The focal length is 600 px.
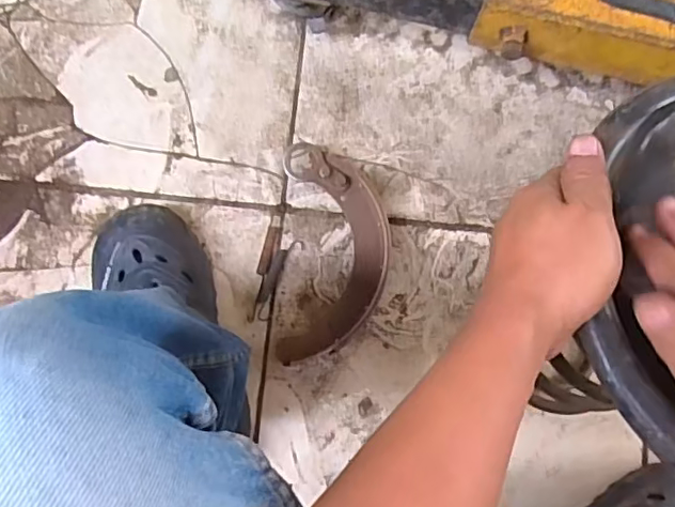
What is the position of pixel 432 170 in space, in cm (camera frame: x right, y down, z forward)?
(10.5, -9.2, 67.1)

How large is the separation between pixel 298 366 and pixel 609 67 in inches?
16.60

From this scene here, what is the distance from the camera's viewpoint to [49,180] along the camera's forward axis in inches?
26.06

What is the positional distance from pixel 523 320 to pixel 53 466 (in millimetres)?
199

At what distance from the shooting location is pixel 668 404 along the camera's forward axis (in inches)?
11.93

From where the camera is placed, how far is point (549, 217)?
0.304m

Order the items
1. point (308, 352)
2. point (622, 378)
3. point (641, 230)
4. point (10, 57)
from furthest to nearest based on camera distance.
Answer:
1. point (10, 57)
2. point (308, 352)
3. point (641, 230)
4. point (622, 378)

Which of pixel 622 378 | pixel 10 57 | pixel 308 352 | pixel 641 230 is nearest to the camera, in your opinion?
pixel 622 378

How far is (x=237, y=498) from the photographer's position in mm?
228

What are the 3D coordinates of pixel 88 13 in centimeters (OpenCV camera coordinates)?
(-28.6, -27.5, 69.3)

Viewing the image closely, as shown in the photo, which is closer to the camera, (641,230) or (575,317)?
(575,317)

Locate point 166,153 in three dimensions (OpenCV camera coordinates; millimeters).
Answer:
(-190, -110, 667)

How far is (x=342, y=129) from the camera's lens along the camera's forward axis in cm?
67.7

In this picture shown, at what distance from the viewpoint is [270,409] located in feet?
2.048

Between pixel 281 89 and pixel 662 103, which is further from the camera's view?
pixel 281 89

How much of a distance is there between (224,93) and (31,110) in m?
0.215

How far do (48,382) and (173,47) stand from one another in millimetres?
582

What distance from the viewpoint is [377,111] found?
26.78 inches

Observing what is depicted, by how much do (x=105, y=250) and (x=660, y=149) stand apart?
493mm

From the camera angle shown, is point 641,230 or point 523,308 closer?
point 523,308

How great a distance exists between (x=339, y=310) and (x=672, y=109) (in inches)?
14.04

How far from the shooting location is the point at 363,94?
684mm

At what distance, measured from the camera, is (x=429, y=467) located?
22.9 cm
